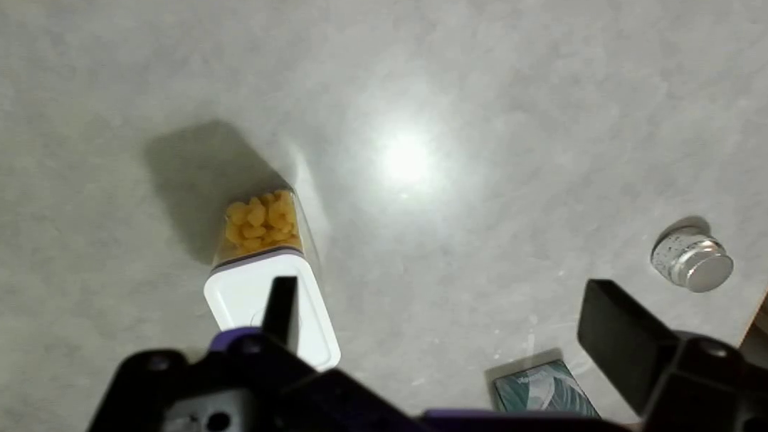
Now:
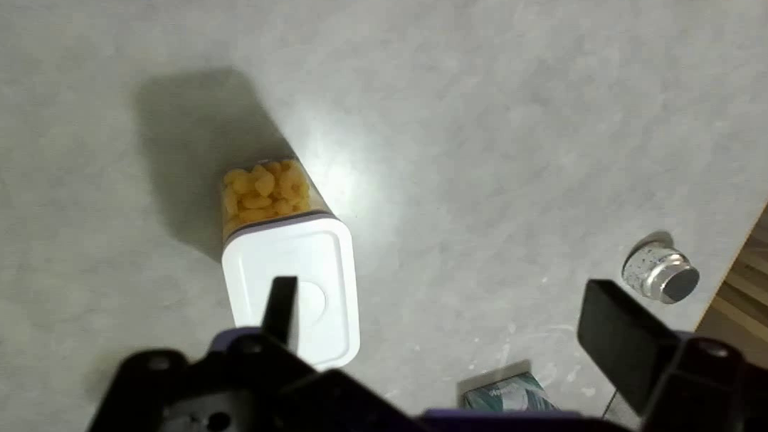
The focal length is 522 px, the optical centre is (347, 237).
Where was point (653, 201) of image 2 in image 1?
[675, 188]
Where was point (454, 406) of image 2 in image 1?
[485, 392]
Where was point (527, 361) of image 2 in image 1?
[557, 350]
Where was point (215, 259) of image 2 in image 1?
hidden
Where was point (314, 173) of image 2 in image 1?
[306, 198]
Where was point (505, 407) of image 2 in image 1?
[530, 395]
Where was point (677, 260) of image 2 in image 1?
[709, 247]
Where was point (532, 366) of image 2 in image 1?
[563, 354]
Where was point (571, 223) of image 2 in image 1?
[580, 218]
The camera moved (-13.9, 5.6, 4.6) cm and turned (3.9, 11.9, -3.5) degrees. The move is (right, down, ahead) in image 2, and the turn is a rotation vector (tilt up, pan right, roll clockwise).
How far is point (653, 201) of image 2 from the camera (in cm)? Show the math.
Same point in image 1: (675, 188)
Lens distortion: small
Corrected for the turn = (675, 188) rotated by (-3.9, -11.9, 3.5) degrees = (540, 242)
Parallax in x = 540 − 653 = -113 px
Pixels from centre = 540 − 347 = 193 px
Depth = (focal length × move right − pixels from centre × move ahead) / parallax = (522 × (-13.9) − 193 × 4.6) / (-113) = (-7255.8 − 887.8) / (-113) = -8143.6 / (-113) = 72.1 cm
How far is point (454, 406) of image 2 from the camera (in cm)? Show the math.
Same point in image 1: (485, 392)
Lens distortion: small
Corrected for the turn = (485, 392) rotated by (-3.9, -11.9, 3.5) degrees = (365, 431)
Parallax in x = 365 − 454 = -89 px
Pixels from centre = 365 − 347 = 18 px
Depth = (focal length × move right − pixels from centre × move ahead) / parallax = (522 × (-13.9) − 18 × 4.6) / (-89) = (-7255.8 − 82.8) / (-89) = -7338.6 / (-89) = 82.5 cm
